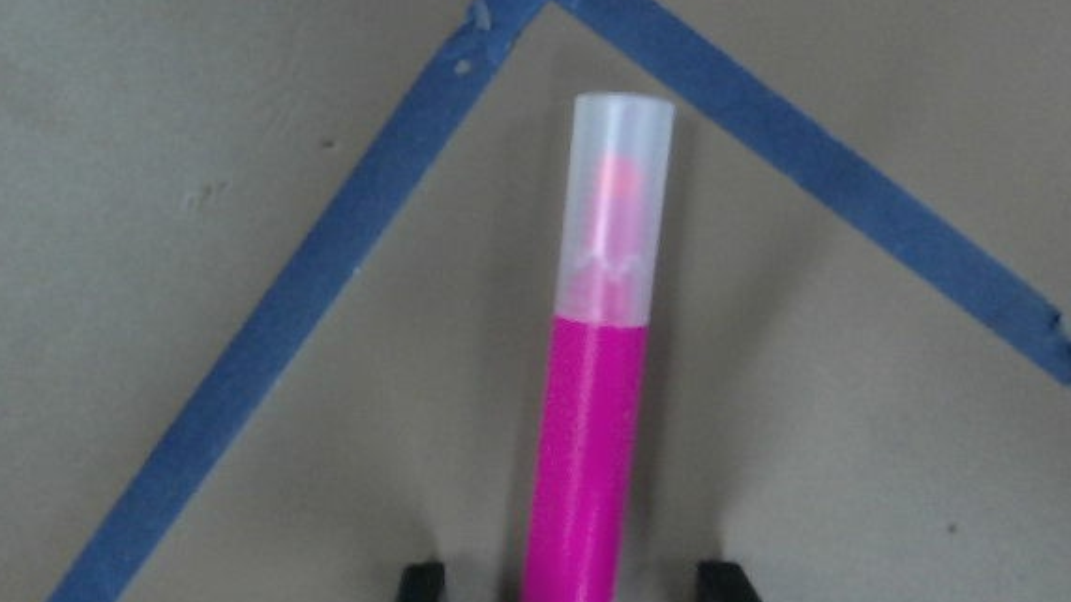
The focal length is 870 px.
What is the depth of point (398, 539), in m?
0.152
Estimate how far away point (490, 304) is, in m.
0.148
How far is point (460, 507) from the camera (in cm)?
15.2
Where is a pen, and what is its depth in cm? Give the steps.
Location: (621, 130)
Edge pixels: (542, 418), (635, 429)
Size in the image = √((635 − 542)² + (429 − 418)²) = 94 px
Real size ≈ 1.5 cm
Depth = focal length × real size ÷ size in the image = 870 × 1.5 ÷ 94 = 13.9 cm
